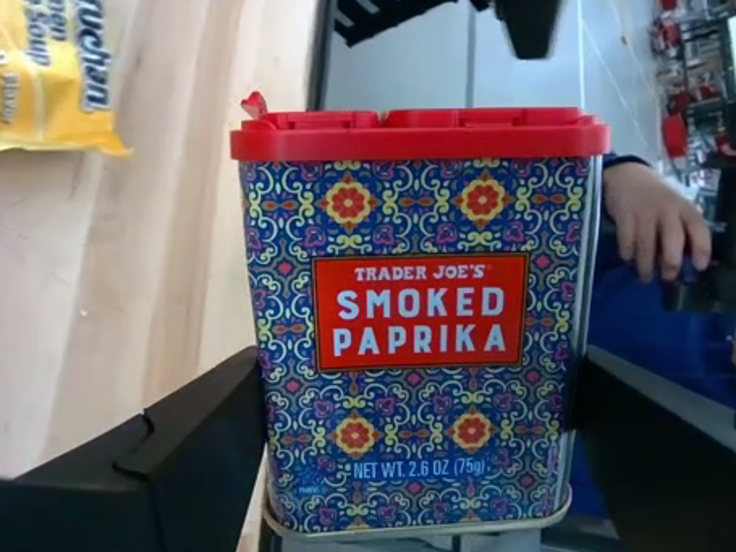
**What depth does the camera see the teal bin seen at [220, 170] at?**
teal bin not visible

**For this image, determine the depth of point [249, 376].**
3.6 inches

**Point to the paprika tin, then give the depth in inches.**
[416, 309], 3.5 inches

